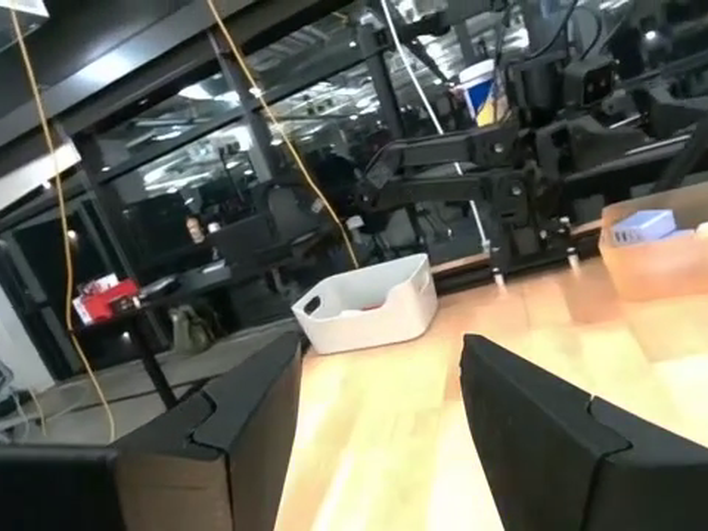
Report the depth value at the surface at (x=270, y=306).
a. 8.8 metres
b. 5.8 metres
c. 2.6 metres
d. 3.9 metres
d.
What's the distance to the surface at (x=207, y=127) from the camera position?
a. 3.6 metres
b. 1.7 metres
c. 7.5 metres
a.
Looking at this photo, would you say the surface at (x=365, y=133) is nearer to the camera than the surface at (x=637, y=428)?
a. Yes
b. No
b.
